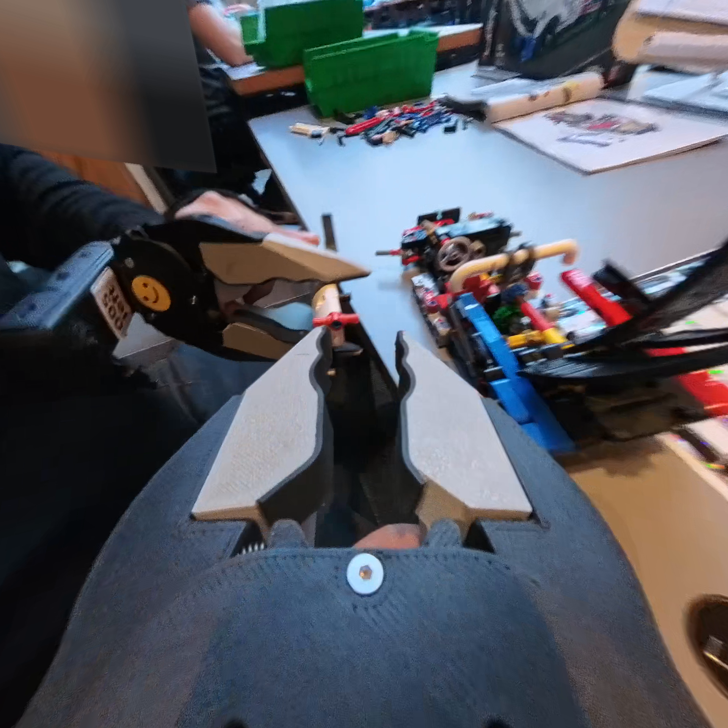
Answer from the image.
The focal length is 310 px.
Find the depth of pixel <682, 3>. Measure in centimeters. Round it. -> 41 centimeters
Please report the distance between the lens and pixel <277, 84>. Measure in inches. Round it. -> 32 inches
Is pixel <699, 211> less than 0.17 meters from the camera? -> no
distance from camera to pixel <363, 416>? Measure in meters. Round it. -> 0.50 meters
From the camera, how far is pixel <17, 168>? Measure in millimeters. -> 292 millimeters
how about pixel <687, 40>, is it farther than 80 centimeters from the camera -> no
